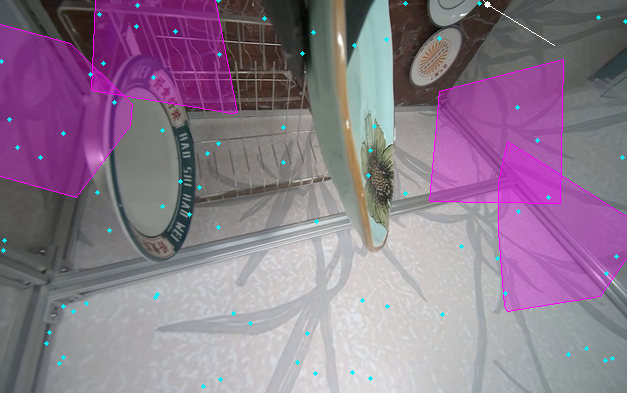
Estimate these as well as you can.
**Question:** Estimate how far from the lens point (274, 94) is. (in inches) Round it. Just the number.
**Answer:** 25

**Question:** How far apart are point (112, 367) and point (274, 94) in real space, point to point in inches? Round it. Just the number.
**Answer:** 24

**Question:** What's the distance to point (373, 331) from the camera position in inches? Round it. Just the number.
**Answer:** 17

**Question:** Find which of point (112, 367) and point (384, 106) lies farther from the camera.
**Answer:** point (112, 367)

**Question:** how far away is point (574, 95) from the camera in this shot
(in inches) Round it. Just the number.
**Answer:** 25

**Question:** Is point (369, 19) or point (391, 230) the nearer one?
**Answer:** point (369, 19)

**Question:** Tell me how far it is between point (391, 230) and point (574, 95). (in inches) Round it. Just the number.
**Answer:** 26

